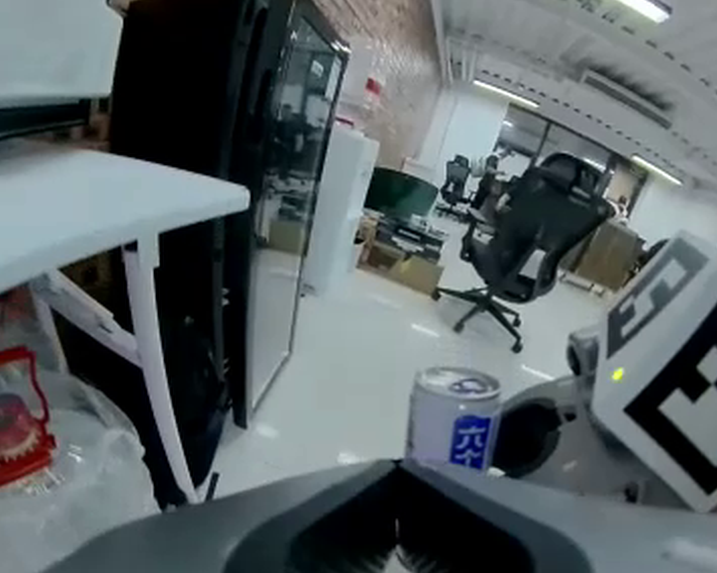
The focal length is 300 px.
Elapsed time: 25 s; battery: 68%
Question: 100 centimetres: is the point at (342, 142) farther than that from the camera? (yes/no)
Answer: yes

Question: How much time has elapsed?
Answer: 25 seconds have elapsed.

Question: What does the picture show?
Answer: A tilted, wide-angle view of an office with a white floor, a black office chair, a tall black glass-doored cabinet, a white table and a can just beyond the gripper.

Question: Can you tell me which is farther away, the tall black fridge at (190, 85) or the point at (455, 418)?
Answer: the tall black fridge

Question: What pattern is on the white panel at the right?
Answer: It has a black-and-white blocky pattern like a square fiducial marker.

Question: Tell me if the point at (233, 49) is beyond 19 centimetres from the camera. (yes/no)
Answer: yes

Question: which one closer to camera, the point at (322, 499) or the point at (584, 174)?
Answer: the point at (322, 499)

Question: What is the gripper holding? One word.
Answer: Nothing

